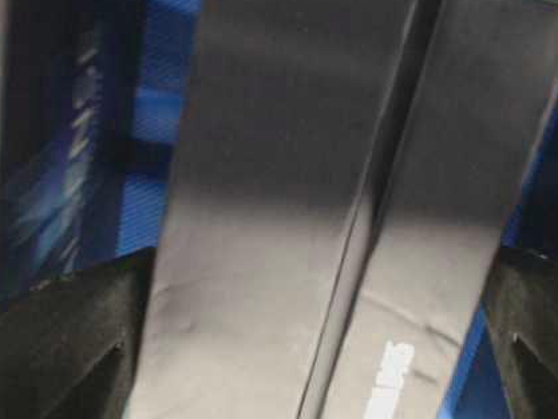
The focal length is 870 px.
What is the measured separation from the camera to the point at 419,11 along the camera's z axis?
0.407 ft

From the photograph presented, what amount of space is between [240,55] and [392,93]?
0.023 meters

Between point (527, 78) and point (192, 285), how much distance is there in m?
0.065

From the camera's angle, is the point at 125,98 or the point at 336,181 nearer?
the point at 336,181

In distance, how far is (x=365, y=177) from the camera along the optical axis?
135mm

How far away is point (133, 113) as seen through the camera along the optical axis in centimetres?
23.8

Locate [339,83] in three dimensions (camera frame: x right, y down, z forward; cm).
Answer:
(0.9, -1.9, 12.9)

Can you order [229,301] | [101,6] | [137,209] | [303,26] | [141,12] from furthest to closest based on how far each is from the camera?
1. [137,209]
2. [141,12]
3. [101,6]
4. [229,301]
5. [303,26]

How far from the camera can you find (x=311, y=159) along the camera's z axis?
135 mm

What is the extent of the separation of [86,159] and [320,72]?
0.287ft

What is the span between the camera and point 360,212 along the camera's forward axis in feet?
0.454

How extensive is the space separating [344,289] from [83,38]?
0.252ft

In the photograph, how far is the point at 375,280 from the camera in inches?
5.61

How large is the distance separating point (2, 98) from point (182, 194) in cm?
3.2

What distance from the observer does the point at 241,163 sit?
0.448 feet

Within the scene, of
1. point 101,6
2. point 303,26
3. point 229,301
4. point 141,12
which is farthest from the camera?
point 141,12

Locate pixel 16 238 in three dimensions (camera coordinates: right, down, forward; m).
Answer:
(-0.048, 0.005, 0.163)

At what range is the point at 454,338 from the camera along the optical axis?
14.5 centimetres

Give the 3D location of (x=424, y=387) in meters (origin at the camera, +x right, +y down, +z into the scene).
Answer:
(0.025, 0.031, 0.150)

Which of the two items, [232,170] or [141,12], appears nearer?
[232,170]

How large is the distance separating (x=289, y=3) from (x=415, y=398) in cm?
7.1

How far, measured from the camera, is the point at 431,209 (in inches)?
5.35

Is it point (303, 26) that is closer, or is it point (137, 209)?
point (303, 26)
